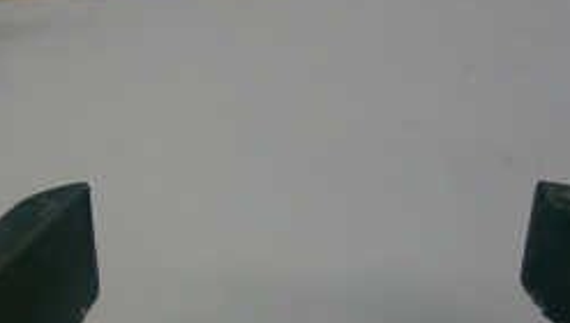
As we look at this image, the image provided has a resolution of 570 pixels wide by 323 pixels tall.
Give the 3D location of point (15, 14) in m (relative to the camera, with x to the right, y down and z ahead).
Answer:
(-0.248, -0.135, 0.452)

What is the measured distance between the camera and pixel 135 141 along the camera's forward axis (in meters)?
0.286

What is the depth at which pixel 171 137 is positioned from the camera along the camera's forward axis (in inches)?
11.11

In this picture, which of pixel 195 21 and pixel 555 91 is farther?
pixel 195 21

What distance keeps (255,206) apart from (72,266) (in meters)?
0.154

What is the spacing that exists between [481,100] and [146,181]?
0.570 ft

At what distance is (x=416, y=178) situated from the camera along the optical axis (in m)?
0.226

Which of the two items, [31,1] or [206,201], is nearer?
[206,201]

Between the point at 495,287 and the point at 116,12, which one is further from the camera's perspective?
the point at 116,12

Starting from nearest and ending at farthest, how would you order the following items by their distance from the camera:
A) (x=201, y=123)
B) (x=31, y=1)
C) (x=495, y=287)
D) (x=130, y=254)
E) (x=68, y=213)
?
(x=68, y=213) → (x=495, y=287) → (x=130, y=254) → (x=201, y=123) → (x=31, y=1)

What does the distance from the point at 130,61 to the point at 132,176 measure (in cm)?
11.8

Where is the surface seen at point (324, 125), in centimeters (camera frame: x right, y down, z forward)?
(2.0, -1.8, 26.1)

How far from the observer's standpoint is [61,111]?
0.324m

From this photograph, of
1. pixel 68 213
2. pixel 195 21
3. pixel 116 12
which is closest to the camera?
pixel 68 213

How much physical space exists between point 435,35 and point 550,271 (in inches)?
8.96

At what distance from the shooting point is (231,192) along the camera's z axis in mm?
243

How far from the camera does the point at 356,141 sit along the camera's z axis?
249mm

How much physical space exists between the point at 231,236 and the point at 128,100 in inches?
5.52

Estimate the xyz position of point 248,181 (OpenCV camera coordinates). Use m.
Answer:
(-0.018, 0.010, 0.246)

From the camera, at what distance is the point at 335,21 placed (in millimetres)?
325

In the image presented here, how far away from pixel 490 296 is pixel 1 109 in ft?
1.081

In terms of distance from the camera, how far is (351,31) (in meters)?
0.314

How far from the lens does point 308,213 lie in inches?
8.84
